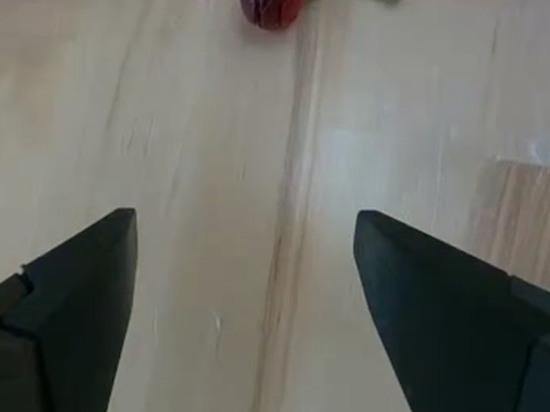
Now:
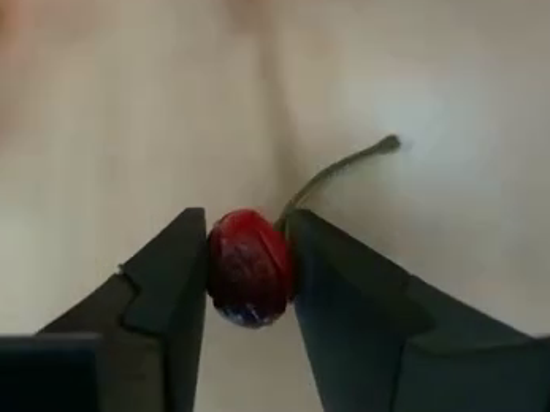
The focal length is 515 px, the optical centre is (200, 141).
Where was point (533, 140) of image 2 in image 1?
[459, 60]
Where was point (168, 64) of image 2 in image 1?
out of view
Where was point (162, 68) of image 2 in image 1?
out of view
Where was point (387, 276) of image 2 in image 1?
on the gripper
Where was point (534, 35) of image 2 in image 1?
out of view
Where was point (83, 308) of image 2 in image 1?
on the gripper
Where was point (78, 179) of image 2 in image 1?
out of view
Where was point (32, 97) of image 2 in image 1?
out of view
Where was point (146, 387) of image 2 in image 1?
on the gripper
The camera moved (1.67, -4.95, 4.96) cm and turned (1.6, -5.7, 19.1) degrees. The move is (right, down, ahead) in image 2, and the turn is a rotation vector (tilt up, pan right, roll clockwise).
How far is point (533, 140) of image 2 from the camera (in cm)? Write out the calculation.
Match in image 1: (459, 60)
Lens distortion: small
Corrected for the turn = (459, 60) rotated by (-1.6, 5.7, -19.1) degrees = (482, -22)
Parallax in y = -22 - 140 = -162 px
Pixels from centre = -22 - 141 = -163 px
Depth = (focal length · move down - pixels from centre · move ahead) / parallax = (515 · (-4.95) - (-163) · 4.96) / (-162) = (-2549.25 - (-808.48)) / (-162) = -1740.77 / (-162) = 10.7 cm
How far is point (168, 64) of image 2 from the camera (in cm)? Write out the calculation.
Match in image 1: out of view, so can't triangulate
Estimated depth ≈ 12.6 cm
